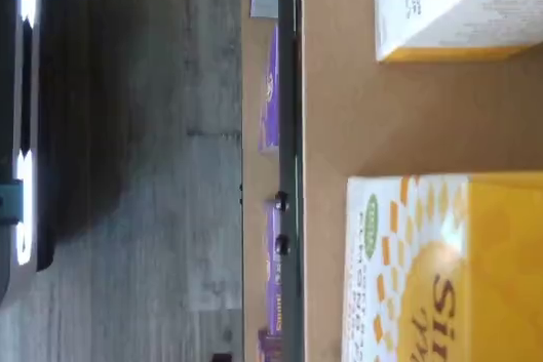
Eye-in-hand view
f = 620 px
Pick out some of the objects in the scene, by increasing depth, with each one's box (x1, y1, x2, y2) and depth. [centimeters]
1. purple box: [267, 203, 282, 335]; 68.7 cm
2. purple box: [259, 27, 279, 152]; 72.9 cm

